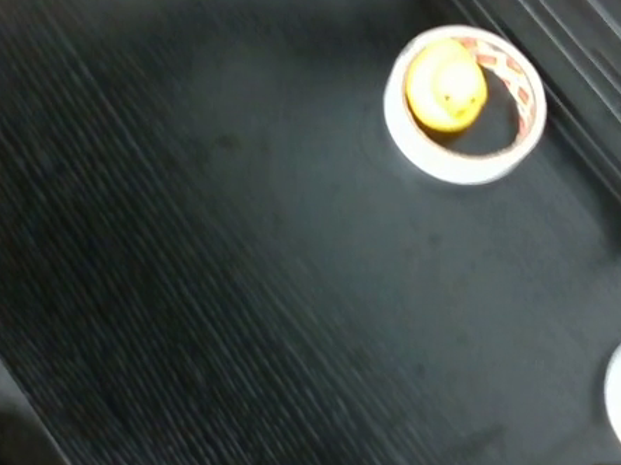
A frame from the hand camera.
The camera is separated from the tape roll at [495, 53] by 51.0 centimeters.
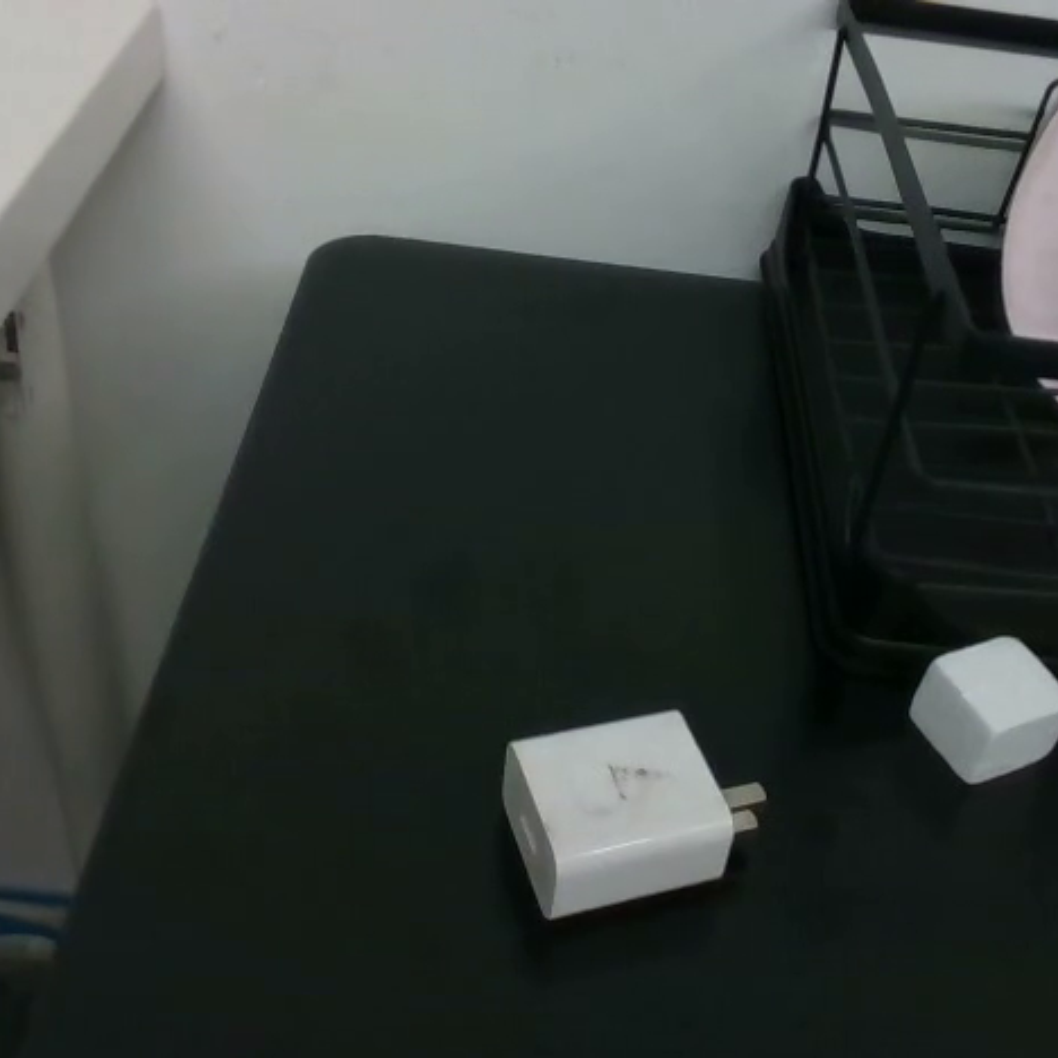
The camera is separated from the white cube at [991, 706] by 42.7 centimeters.
